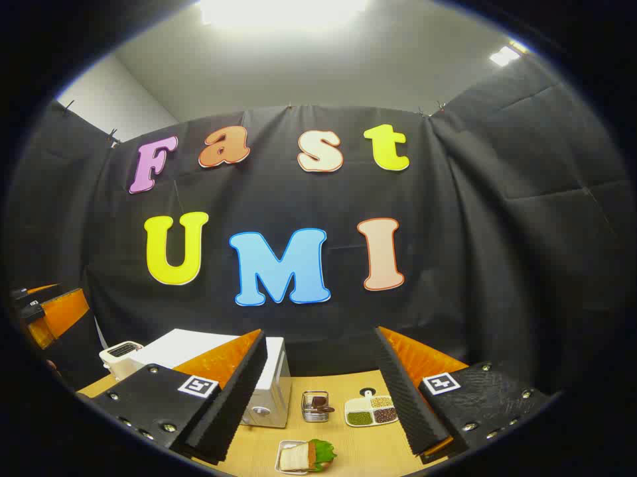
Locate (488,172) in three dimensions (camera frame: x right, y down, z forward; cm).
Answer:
(66.5, -29.9, 59.4)

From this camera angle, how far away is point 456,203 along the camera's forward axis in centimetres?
78.1

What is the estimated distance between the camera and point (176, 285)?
0.673 m

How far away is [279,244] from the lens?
76.0cm

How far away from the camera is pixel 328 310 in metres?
0.741

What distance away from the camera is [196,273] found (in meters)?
0.687

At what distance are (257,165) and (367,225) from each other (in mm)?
516

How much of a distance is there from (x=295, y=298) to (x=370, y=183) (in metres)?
0.589

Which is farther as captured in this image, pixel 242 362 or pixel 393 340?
pixel 393 340

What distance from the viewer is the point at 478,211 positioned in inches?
26.57

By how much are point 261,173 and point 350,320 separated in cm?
72.8

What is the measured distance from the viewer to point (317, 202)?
79.2 centimetres

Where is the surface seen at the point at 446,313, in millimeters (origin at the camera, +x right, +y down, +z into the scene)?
(540, 352, 722)

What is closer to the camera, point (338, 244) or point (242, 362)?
point (242, 362)

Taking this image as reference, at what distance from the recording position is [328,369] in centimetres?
68.7

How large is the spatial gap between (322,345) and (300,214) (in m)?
0.571

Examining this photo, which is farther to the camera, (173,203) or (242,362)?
(173,203)
